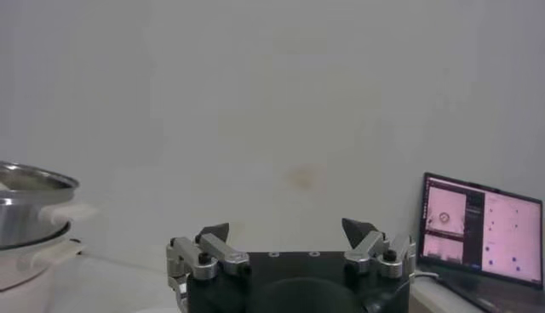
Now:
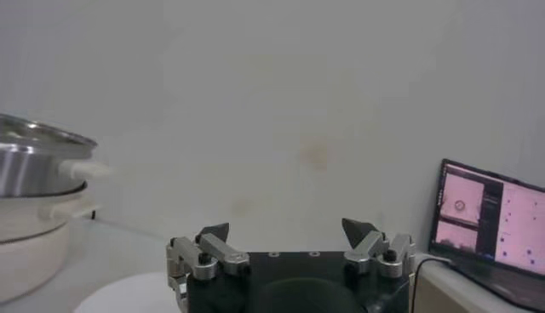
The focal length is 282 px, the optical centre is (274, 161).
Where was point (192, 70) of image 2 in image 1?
[174, 99]
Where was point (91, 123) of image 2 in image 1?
[75, 157]
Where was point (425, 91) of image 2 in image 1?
[403, 108]
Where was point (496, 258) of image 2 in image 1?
[483, 268]
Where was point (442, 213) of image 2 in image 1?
[427, 226]
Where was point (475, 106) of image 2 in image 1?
[452, 120]
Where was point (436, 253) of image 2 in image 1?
[424, 267]
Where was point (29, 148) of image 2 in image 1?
[7, 200]
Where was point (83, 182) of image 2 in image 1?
[66, 223]
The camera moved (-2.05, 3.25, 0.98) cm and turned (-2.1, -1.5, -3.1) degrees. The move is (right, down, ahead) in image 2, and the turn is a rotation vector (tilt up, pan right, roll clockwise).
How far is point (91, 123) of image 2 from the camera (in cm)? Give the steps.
Same point in image 1: (75, 157)
Lens distortion: small
Without the rotation = (75, 157) rotated by (2.1, 1.5, 3.1) degrees = (86, 136)
Shift in y = 136 - 123 = 13 px
Pixels from centre = 136 - 161 = -25 px
Depth = (focal length · move down - pixels from centre · move ahead) / shift = (282 · 3.25 - (-25) · 0.98) / 13 = (916.5 - (-24.5)) / 13 = 941 / 13 = 72.4 cm
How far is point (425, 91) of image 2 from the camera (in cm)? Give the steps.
Same point in image 1: (403, 108)
Lens distortion: small
Without the rotation = (403, 108) rotated by (2.1, 1.5, 3.1) degrees = (416, 104)
Shift in y = 104 - 91 = 13 px
Pixels from centre = 104 - 161 = -57 px
Depth = (focal length · move down - pixels from centre · move ahead) / shift = (282 · 3.25 - (-57) · 0.98) / 13 = (916.5 - (-55.86)) / 13 = 972.36 / 13 = 74.8 cm
